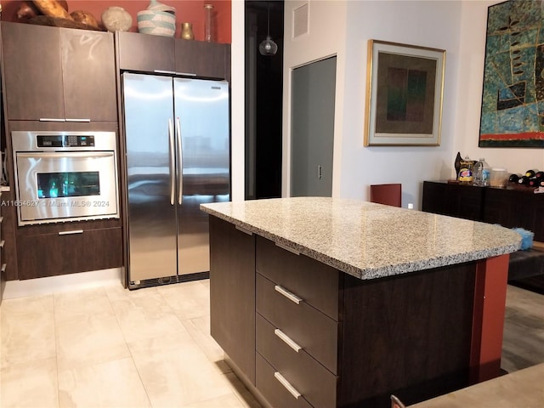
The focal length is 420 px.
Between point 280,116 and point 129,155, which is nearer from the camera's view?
point 129,155

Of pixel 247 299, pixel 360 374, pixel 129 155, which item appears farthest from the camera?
pixel 129 155

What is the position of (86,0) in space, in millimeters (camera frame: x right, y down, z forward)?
(-1661, -1821, 3771)

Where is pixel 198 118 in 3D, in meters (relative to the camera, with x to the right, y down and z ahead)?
(-0.64, -0.75, 3.69)

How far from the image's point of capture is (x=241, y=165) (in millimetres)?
3971

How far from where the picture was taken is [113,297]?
3.48 meters

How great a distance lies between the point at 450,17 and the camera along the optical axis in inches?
176

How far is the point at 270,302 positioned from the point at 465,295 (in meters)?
0.75

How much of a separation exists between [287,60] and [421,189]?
82.1 inches

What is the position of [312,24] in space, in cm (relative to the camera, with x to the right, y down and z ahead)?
(41, -185, 433)

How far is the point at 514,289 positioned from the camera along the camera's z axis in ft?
12.4

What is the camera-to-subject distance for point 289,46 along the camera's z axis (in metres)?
4.77

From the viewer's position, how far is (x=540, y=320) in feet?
10.1

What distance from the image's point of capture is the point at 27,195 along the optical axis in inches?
130

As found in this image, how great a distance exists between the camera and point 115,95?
3.50m

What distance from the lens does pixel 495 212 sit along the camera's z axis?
3846 millimetres

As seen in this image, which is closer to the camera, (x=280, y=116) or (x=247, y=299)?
(x=247, y=299)

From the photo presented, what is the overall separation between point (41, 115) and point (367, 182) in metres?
2.97

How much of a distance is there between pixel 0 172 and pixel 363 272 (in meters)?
3.15

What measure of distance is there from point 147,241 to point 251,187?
182cm

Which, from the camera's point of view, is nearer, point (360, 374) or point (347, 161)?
point (360, 374)

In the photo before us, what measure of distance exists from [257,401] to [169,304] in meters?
1.47

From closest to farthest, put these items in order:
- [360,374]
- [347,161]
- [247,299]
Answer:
[360,374] → [247,299] → [347,161]
